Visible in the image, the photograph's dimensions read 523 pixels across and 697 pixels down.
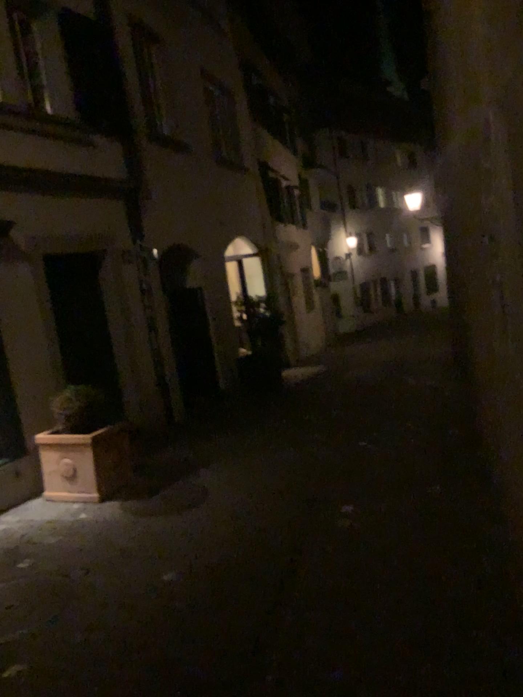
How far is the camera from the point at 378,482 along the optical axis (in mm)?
4492

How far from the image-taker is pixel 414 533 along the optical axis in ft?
11.4

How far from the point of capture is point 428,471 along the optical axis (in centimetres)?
453

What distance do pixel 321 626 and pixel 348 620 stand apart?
5.1 inches

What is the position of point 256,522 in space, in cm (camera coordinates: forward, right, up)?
(403, -3, -125)

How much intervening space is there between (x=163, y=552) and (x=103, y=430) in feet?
4.92

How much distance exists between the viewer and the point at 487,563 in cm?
297

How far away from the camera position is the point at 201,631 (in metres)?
2.78

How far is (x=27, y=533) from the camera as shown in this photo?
4.28m

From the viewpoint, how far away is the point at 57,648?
2.80 meters

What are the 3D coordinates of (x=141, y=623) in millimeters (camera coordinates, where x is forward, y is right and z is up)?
(2908, -588, -1403)

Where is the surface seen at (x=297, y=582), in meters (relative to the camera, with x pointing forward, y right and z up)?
(3.14, 0.20, -1.29)

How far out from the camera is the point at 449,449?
4.95 metres

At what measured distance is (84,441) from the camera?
187 inches
